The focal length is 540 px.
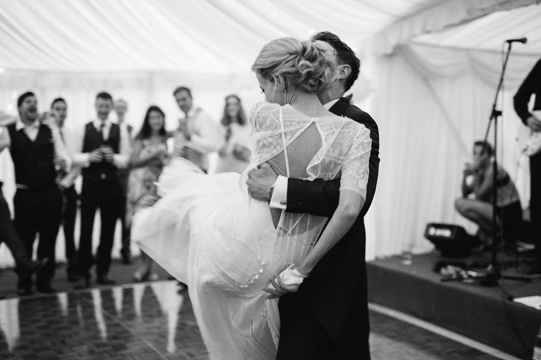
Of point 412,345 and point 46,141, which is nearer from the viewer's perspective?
point 412,345

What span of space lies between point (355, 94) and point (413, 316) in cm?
204

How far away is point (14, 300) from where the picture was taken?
4.85m

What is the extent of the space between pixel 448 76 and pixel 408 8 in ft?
4.49

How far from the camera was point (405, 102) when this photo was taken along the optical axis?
18.5 ft

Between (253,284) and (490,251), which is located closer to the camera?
(253,284)

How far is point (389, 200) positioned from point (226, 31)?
245cm

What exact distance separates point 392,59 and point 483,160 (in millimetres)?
1412

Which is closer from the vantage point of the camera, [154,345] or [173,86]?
[154,345]

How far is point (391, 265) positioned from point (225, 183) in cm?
285

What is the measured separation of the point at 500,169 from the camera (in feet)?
17.9

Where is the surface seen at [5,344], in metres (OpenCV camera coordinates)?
(-1.76, 1.10, 3.61)

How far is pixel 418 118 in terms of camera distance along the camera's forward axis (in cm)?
577

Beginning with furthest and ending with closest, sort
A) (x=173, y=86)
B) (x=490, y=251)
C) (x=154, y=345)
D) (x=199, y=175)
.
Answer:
1. (x=173, y=86)
2. (x=490, y=251)
3. (x=154, y=345)
4. (x=199, y=175)

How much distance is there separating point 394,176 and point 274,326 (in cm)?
389

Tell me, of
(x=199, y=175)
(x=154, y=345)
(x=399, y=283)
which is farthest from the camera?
(x=399, y=283)

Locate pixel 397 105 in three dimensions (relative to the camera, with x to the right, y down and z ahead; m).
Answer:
(1.31, -0.77, 5.57)

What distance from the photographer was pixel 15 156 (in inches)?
200

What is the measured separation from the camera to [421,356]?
11.6 ft

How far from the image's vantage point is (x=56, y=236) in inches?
211

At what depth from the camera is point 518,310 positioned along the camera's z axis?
354cm

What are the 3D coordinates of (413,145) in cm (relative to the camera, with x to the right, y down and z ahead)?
(153, -37, 578)

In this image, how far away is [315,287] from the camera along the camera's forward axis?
1.84m
